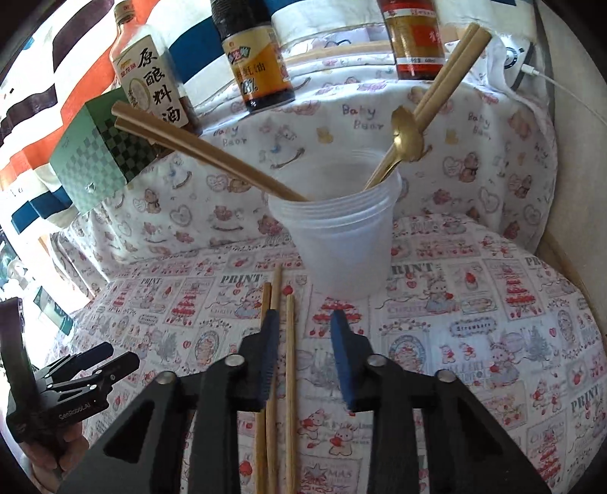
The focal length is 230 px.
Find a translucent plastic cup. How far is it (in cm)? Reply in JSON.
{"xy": [340, 232], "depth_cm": 14.1}
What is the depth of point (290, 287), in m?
0.23
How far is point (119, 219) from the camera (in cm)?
28.7
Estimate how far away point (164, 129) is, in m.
0.09
